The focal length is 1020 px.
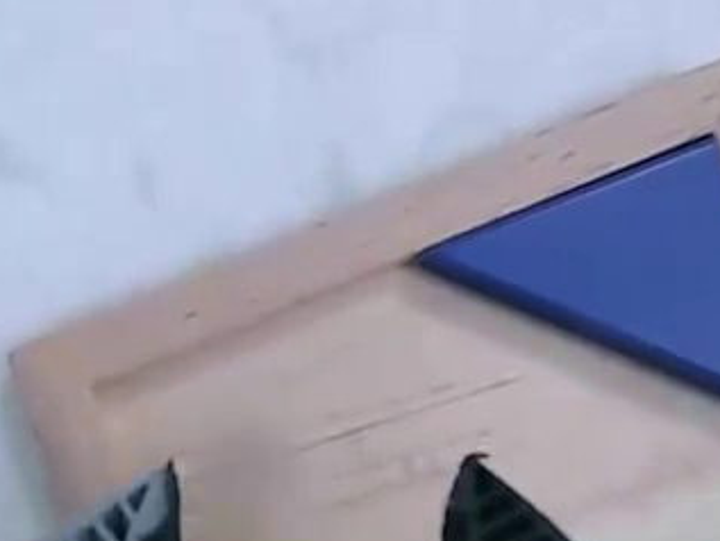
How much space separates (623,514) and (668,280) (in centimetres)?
3.5

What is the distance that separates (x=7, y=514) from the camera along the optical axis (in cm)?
15.0

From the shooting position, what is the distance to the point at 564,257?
0.15 metres

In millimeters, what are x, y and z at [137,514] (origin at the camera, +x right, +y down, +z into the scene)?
(-24, 27, 110)

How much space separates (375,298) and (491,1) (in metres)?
0.05

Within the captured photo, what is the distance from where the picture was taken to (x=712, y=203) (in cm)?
15.9

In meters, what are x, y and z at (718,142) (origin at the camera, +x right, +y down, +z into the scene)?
(0.053, -0.019, 0.162)

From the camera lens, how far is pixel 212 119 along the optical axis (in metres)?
0.16

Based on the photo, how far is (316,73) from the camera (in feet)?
0.55

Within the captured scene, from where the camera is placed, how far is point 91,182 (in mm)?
159

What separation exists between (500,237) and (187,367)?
0.166 feet

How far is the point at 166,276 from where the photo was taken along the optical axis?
6.22 inches

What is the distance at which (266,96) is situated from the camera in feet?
0.54

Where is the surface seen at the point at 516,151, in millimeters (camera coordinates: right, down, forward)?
(23, -18, 158)

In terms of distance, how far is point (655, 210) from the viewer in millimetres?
158

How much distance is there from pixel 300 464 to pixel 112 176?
54mm

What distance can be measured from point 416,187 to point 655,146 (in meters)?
0.04

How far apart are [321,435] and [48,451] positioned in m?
0.04

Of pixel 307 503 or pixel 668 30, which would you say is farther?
pixel 668 30
